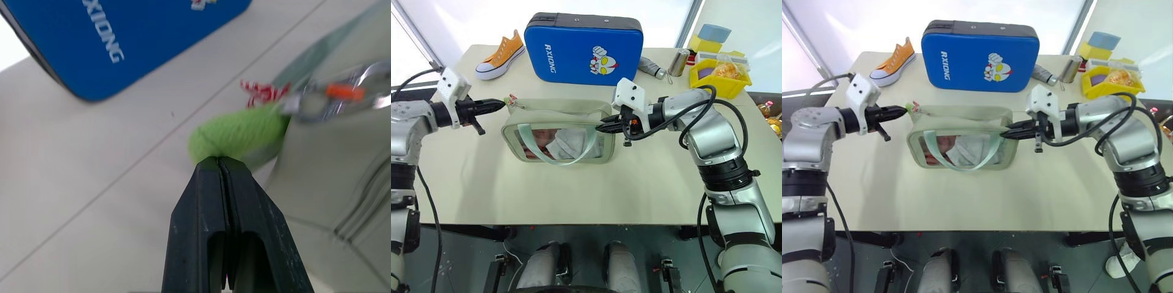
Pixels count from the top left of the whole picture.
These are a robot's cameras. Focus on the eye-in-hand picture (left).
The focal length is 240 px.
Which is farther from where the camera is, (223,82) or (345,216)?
(223,82)

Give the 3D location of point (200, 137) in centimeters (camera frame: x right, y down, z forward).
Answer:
(0.2, -0.4, 9.5)

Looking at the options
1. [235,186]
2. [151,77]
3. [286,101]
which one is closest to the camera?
[235,186]

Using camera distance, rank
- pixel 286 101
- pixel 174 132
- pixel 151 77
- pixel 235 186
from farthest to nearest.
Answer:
pixel 151 77 → pixel 174 132 → pixel 286 101 → pixel 235 186

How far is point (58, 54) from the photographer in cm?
26.4

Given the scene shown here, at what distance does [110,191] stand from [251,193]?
0.209m

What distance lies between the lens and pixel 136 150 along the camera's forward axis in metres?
0.274

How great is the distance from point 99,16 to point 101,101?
10.9 cm

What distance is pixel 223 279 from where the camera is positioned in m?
0.064

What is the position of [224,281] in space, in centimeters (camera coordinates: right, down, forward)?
(0.8, 3.6, 6.5)

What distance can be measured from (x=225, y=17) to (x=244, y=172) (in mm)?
390

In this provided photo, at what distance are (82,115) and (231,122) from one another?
0.285m

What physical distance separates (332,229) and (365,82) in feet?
0.188

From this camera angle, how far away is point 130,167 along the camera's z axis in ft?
0.856

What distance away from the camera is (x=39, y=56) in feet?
0.862

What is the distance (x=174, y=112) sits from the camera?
0.987 ft

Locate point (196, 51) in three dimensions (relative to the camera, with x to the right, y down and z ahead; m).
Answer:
(0.001, -0.148, 0.373)

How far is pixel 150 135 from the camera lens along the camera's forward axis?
0.932 feet

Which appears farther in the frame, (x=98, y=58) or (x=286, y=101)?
(x=98, y=58)

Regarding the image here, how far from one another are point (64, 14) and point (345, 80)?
0.898 ft

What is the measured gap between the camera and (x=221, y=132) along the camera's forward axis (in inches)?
3.63

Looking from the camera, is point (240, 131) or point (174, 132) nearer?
point (240, 131)

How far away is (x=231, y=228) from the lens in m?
0.062
